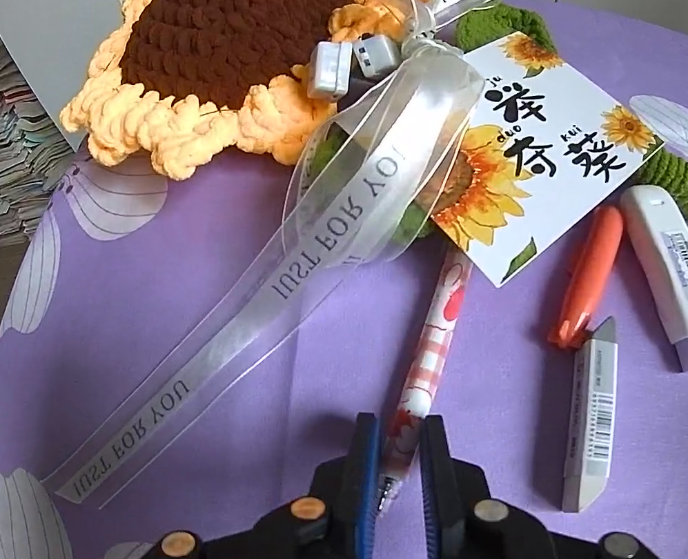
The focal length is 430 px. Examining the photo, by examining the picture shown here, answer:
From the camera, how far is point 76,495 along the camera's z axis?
4.99 inches

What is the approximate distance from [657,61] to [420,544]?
330mm

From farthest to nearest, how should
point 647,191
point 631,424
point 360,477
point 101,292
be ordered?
1. point 101,292
2. point 647,191
3. point 631,424
4. point 360,477

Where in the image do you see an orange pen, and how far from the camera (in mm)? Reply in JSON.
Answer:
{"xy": [586, 277], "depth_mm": 130}

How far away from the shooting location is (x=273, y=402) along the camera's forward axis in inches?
5.36

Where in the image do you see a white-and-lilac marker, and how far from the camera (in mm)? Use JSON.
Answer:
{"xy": [673, 277], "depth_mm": 119}

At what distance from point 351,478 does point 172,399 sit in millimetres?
85

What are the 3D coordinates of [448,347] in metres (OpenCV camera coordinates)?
(0.033, 0.021, 0.131)

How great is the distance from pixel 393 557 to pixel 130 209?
19.5 cm

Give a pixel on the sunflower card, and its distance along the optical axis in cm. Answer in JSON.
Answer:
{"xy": [548, 160], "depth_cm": 13.8}

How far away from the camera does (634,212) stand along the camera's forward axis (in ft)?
0.44

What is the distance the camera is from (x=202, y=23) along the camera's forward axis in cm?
15.9

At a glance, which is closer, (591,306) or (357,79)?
(591,306)

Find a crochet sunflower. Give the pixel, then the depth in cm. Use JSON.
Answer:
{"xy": [224, 56], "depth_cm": 16.2}

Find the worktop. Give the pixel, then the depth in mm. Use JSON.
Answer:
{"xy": [183, 312], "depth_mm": 160}

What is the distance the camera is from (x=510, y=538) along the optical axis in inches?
2.44

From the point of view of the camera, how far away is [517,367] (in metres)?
0.13

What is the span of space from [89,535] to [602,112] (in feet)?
0.87

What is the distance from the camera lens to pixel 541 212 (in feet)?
0.43

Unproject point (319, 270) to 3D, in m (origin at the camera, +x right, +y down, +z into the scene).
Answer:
(-0.008, -0.003, 0.138)

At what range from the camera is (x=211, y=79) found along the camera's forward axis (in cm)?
16.7

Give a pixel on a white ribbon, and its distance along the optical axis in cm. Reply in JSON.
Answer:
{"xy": [293, 277], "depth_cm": 14.1}

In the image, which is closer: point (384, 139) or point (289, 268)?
point (384, 139)
